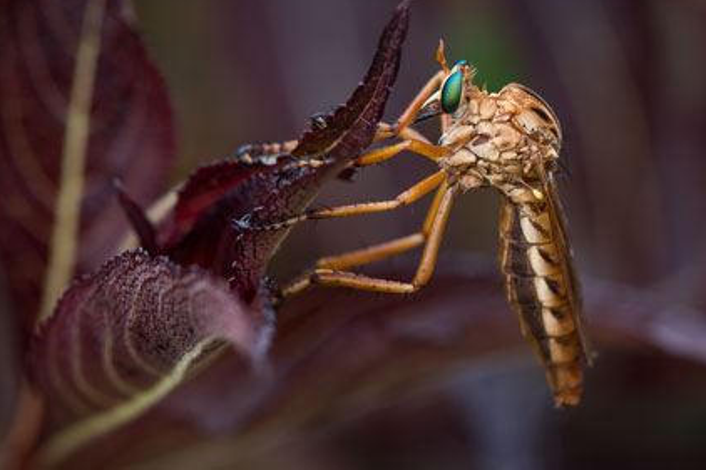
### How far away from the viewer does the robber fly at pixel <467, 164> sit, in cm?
Roughly 7.7 centimeters from the viewpoint.

